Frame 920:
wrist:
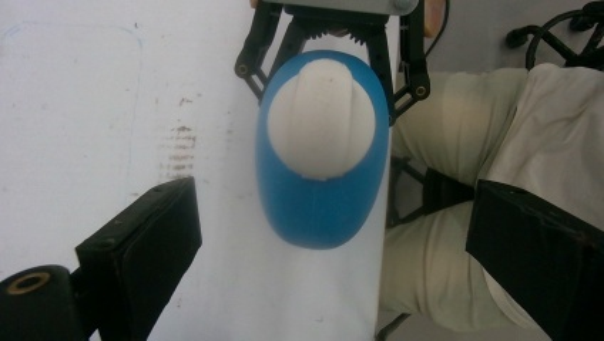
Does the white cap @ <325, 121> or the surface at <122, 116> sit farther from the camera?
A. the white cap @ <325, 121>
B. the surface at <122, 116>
B. the surface at <122, 116>
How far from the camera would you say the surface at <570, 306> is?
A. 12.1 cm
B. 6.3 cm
B. 6.3 cm
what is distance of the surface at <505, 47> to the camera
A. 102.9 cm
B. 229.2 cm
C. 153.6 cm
A. 102.9 cm
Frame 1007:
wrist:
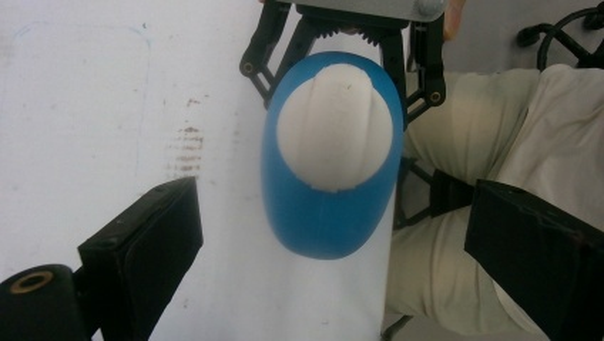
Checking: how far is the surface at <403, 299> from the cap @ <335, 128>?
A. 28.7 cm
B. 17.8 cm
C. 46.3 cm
C. 46.3 cm
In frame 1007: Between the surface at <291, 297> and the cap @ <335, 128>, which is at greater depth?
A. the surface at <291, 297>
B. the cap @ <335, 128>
A. the surface at <291, 297>
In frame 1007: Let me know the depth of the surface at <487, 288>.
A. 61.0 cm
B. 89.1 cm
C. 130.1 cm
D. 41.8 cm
D. 41.8 cm
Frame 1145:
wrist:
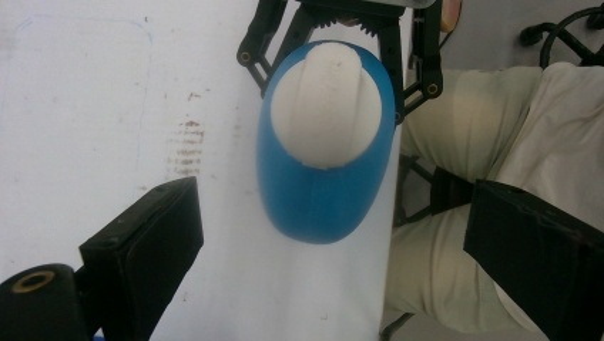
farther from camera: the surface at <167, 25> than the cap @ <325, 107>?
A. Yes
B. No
A. Yes
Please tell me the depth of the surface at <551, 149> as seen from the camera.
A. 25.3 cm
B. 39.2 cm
B. 39.2 cm
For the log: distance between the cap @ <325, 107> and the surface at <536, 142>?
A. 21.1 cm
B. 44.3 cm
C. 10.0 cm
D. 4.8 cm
B. 44.3 cm
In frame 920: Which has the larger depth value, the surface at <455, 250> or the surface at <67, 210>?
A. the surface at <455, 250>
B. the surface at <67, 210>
A. the surface at <455, 250>
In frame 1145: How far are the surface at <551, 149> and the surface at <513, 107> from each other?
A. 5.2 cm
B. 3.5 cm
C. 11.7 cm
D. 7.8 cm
D. 7.8 cm
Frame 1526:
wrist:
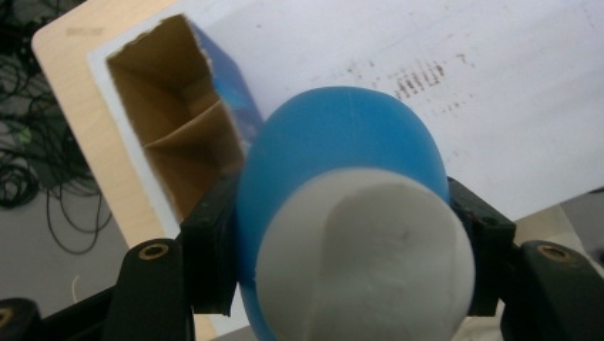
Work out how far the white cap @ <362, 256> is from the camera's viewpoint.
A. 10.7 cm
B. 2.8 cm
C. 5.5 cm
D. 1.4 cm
C. 5.5 cm
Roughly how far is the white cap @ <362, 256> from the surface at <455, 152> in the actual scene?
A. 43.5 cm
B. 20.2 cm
A. 43.5 cm
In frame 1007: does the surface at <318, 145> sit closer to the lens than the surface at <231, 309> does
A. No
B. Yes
B. Yes
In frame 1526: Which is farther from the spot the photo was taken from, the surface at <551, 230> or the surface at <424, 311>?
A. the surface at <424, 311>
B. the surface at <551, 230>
B. the surface at <551, 230>
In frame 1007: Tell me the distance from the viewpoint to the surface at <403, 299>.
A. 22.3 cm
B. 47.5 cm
B. 47.5 cm
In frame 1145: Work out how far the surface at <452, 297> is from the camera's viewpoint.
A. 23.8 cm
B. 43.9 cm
B. 43.9 cm
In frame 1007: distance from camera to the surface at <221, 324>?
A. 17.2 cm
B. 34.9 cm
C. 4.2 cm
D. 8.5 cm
B. 34.9 cm
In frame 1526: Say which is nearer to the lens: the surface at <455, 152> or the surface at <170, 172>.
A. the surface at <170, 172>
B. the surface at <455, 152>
A. the surface at <170, 172>
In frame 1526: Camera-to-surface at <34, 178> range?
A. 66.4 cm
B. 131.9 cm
B. 131.9 cm
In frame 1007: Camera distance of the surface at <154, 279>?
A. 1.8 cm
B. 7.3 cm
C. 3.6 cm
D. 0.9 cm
B. 7.3 cm
